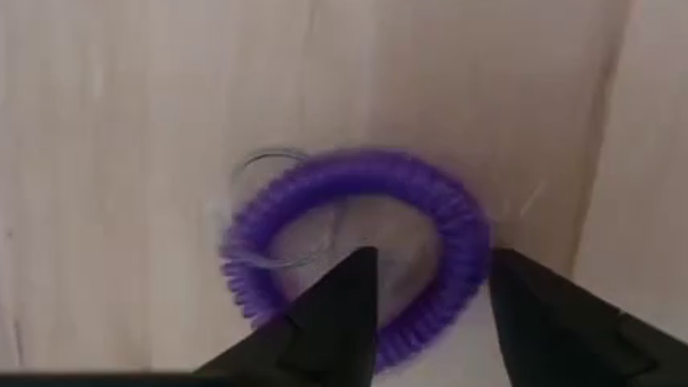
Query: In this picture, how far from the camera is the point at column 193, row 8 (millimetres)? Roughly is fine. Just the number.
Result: 104
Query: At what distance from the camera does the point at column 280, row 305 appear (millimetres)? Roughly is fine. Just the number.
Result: 114
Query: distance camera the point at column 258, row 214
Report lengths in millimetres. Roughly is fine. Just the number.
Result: 109
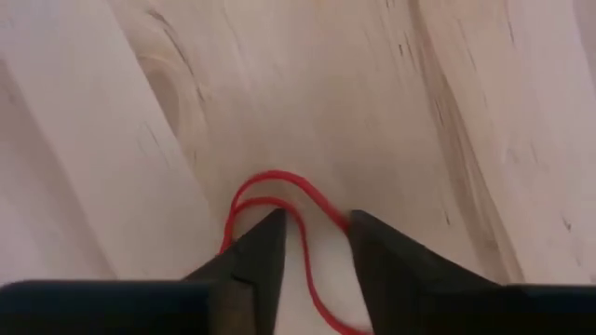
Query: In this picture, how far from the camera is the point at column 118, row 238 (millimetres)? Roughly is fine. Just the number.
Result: 107
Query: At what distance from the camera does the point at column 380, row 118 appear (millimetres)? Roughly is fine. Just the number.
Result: 98
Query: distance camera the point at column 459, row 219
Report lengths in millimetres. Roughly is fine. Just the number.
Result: 105
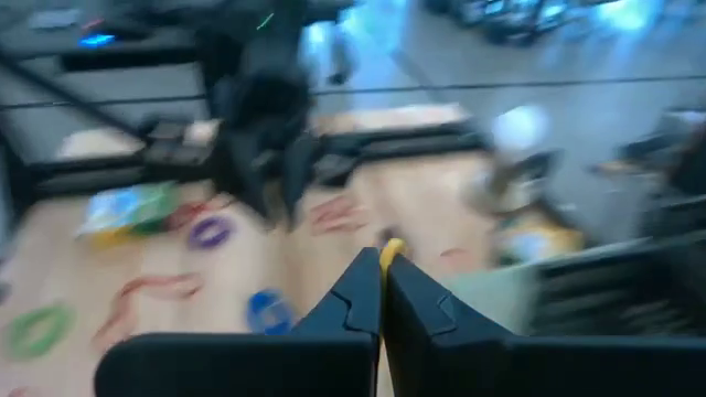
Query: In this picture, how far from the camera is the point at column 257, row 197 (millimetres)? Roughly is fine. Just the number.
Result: 252
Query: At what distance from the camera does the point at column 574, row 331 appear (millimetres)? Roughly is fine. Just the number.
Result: 223
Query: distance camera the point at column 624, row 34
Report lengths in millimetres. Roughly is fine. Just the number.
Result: 3960
